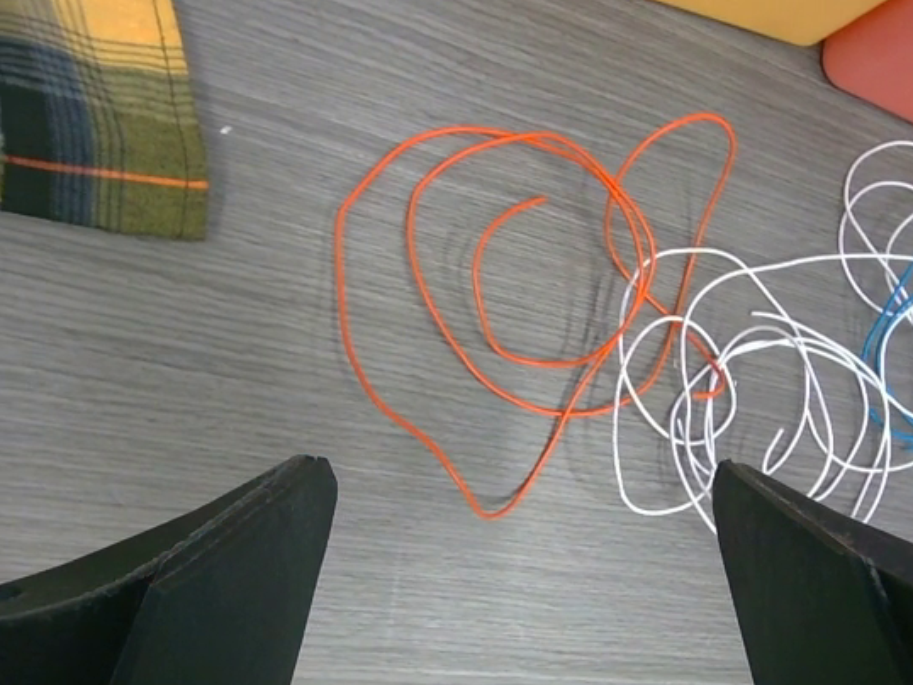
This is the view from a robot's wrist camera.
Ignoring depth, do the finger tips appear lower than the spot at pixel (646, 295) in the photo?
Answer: yes
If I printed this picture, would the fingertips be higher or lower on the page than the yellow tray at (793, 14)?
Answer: lower
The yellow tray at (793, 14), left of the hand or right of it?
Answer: right
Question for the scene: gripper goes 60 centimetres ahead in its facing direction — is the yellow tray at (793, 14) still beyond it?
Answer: no
